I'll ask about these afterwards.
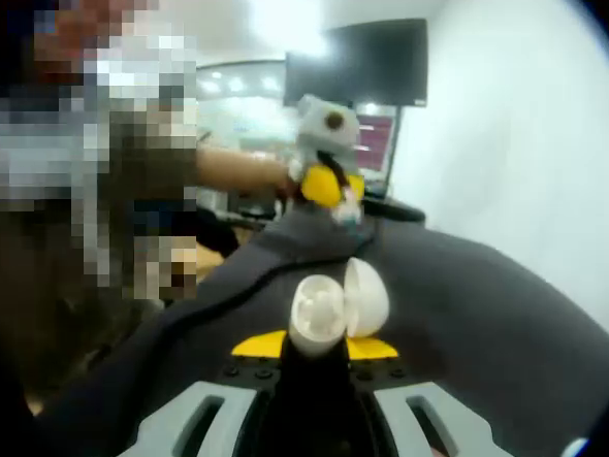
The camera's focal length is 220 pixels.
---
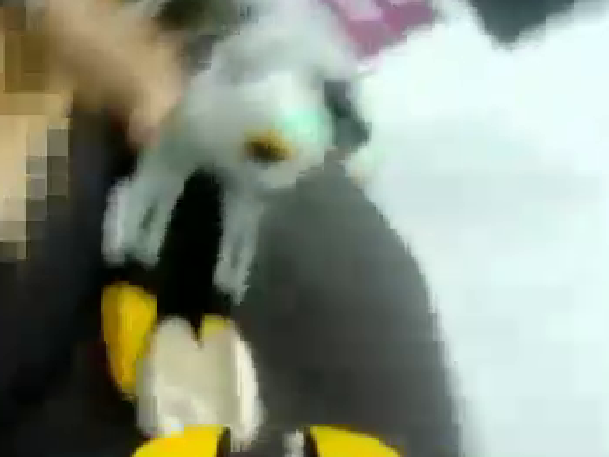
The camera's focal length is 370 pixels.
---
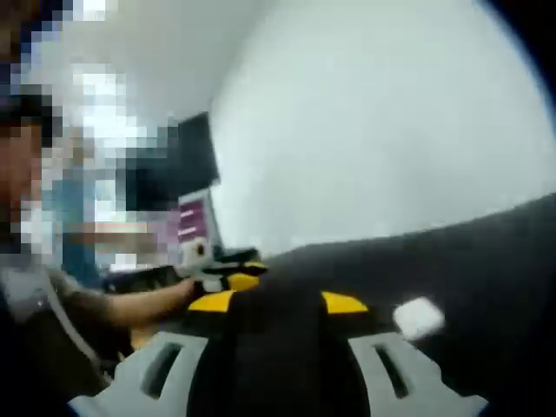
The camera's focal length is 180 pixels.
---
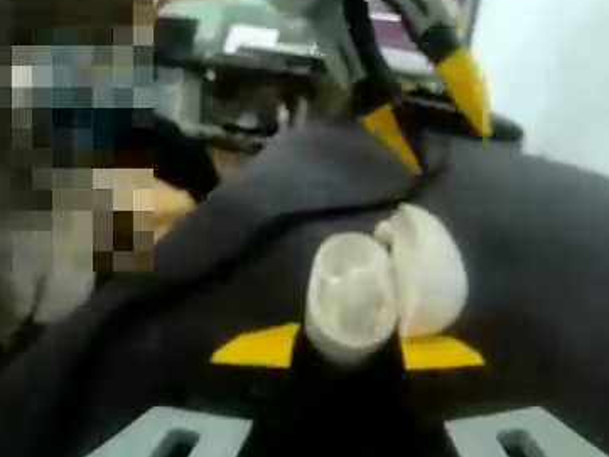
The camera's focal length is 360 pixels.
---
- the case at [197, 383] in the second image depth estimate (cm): 15.4
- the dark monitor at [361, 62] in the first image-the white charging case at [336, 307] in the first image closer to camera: white charging case
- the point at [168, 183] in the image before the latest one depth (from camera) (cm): 76.3
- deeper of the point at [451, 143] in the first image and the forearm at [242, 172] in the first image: point at [451, 143] in the first image
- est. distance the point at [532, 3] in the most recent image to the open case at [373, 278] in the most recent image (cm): 153.9
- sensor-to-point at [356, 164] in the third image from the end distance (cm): 143.8
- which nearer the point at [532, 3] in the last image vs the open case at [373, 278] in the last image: open case at [373, 278] in the last image
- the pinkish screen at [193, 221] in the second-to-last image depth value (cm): 80.6
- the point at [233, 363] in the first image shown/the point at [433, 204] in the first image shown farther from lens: point at [433, 204] in the first image shown
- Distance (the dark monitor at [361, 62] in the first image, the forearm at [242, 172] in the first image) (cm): 62.2
